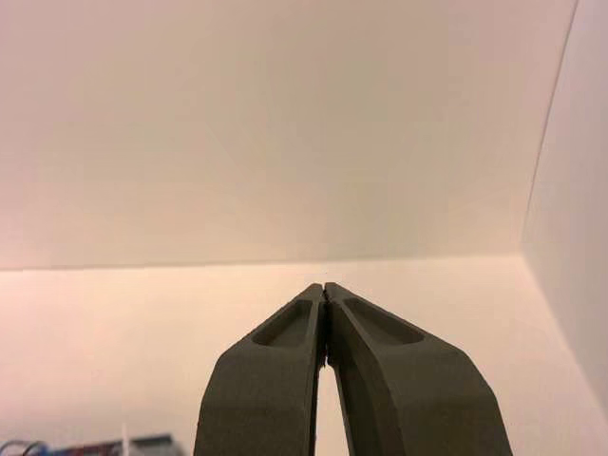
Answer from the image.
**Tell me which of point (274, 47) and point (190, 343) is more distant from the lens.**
point (190, 343)

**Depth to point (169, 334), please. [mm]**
about 601 millimetres

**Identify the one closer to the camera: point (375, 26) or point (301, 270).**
point (375, 26)

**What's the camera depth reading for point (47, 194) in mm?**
about 642 millimetres

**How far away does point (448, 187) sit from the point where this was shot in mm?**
about 599 millimetres

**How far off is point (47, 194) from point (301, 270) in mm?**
about 431 millimetres

